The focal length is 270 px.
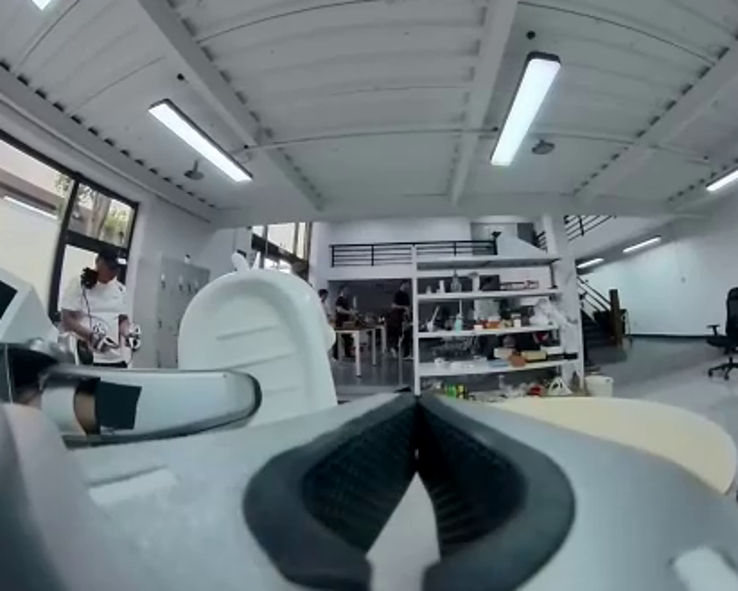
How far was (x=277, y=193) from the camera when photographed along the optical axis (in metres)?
3.596

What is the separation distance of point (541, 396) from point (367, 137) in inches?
129.67

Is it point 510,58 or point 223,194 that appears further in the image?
point 223,194

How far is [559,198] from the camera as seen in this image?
10.167ft

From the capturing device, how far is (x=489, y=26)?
98.5 cm

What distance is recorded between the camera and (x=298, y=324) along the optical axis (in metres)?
0.172

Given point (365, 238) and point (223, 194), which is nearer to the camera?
point (223, 194)

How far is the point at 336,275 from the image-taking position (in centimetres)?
514.4

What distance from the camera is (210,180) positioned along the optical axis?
3182 millimetres

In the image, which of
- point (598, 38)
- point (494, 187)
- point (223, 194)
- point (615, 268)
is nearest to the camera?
point (598, 38)

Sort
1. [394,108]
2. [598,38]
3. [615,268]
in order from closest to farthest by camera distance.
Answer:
[598,38] → [394,108] → [615,268]

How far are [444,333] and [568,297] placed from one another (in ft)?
5.475

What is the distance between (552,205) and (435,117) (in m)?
2.363

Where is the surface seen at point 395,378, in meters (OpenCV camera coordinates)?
(0.376, 1.230, 3.958)

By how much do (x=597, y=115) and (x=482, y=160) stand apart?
50.98 inches

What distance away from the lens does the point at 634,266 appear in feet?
12.665

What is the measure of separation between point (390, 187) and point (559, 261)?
2.454 m

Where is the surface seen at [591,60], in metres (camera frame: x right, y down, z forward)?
(1.490, -1.621, 1.032)

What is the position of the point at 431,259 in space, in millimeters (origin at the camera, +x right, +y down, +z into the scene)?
(711, -405, 2985)

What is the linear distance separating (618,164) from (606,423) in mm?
3048

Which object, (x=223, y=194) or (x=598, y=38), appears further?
(x=223, y=194)

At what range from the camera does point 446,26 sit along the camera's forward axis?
3.605 ft

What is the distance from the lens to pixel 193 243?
3.834 metres
